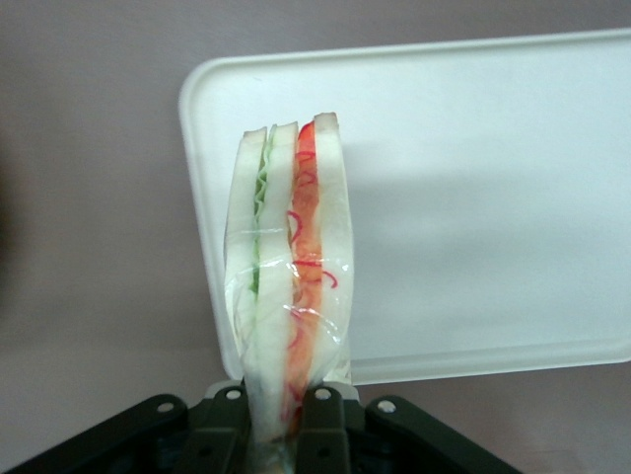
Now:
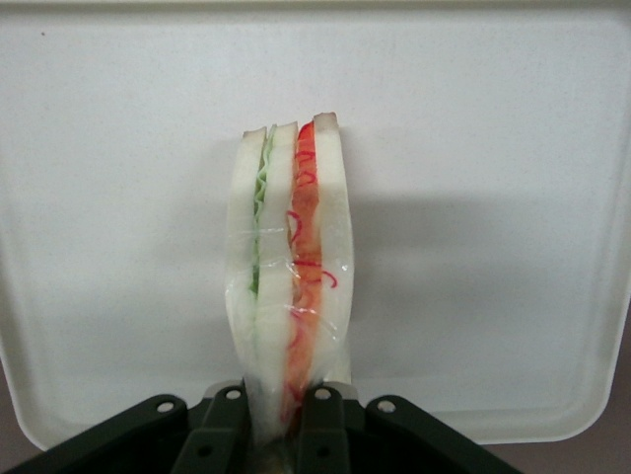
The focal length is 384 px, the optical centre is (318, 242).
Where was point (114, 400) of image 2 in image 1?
hidden
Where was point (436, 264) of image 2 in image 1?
[536, 233]
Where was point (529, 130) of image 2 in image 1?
[611, 130]
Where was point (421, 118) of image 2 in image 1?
[531, 126]
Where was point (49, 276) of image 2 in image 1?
hidden
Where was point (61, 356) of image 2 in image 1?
hidden
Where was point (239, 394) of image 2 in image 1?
on the gripper
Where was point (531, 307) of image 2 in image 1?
[607, 263]
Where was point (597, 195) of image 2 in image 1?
out of view
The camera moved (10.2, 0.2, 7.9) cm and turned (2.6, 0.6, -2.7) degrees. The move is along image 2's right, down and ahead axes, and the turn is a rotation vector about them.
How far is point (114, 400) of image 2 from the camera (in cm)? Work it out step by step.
In image 1: hidden, so can't triangulate
Depth by eye ≈ 24.8 cm
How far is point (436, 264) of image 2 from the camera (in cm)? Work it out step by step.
In image 1: (536, 233)
Lens distortion: small
With the camera's turn undone = (536, 233) rotated by (-2.6, -0.6, 2.7) degrees = (531, 261)
Shift in x = 531 − 436 = 95 px
Pixels from centre = 531 − 318 = 213 px
Depth = (focal length × move right − pixels from centre × move ahead) / shift = (384 × 10.2 − 213 × 7.9) / 95 = (3916.8 − 1682.7) / 95 = 2234.1 / 95 = 23.5 cm
